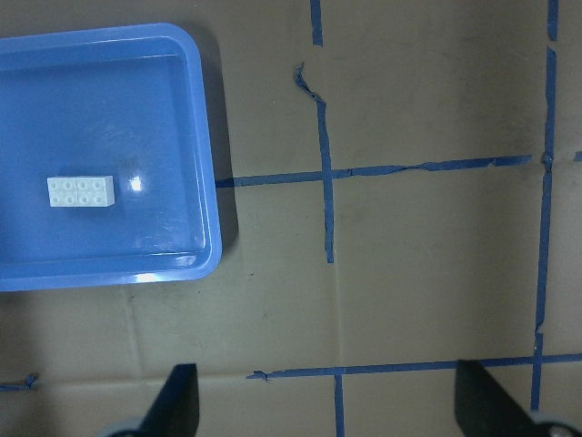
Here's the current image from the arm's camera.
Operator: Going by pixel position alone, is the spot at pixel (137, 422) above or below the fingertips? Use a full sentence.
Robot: The spot at pixel (137, 422) appears below the fingertips in the image.
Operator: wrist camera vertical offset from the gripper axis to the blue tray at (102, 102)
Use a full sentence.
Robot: In end-effector coordinates, the vertical delta from the gripper's pointing axis to the blue tray is 0.156 m up.
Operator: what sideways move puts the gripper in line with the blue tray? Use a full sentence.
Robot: The horizontal offset in the image from the tool tip to the blue tray is 0.220 m to the left.
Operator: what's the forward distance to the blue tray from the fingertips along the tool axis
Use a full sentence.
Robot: Looking down the gripper's axis, the fingertips are behind the blue tray by 0.311 m.
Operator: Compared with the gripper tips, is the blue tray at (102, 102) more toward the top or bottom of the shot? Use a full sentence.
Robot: The blue tray at (102, 102) is closer to the top edge than the gripper tips.
